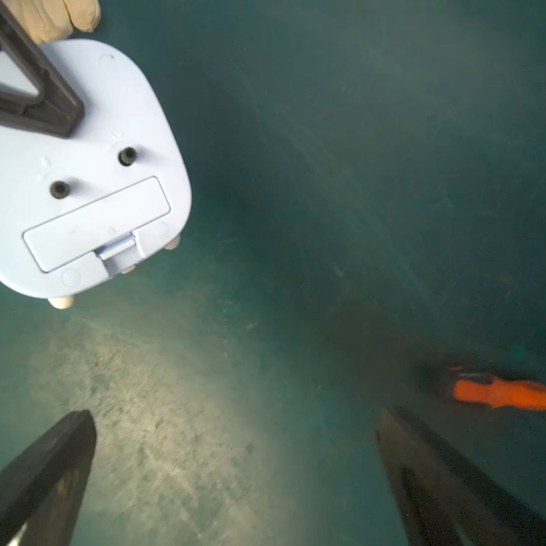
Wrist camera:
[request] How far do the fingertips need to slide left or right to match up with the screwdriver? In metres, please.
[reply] 0.191 m to the right.
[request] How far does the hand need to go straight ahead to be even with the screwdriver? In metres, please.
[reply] ~0.113 m.
